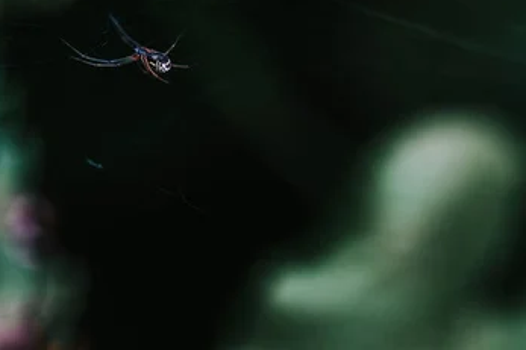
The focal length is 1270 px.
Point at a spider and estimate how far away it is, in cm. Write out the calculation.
Location: (138, 56)
Edge pixels: (62, 41), (187, 67)
Span in the image = sqrt((187 - 62)^2 + (67 - 41)^2) = 128 px
Actual span ≈ 1.9 cm
Distance = focal length * actual span / span in the image = 1270 * 1.9 / 128 = 18.9 cm
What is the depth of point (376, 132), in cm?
18.6
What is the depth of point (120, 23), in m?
0.192
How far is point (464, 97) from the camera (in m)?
0.182
